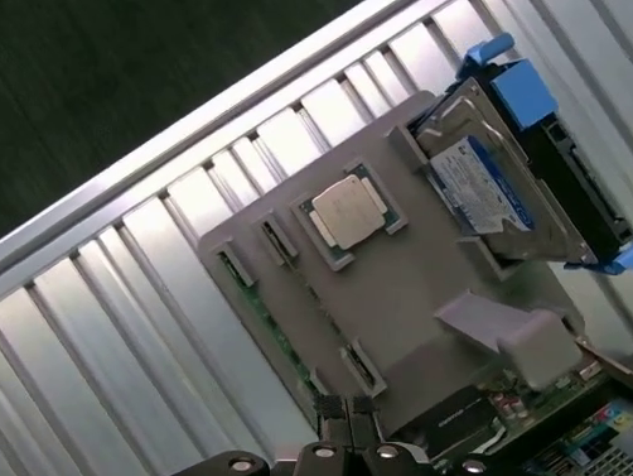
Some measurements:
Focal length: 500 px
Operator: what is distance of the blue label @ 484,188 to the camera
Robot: Approx. 0.277 metres
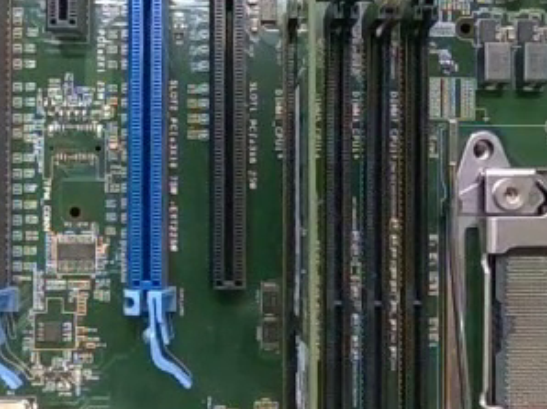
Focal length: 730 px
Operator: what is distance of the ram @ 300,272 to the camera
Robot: Approx. 0.189 metres
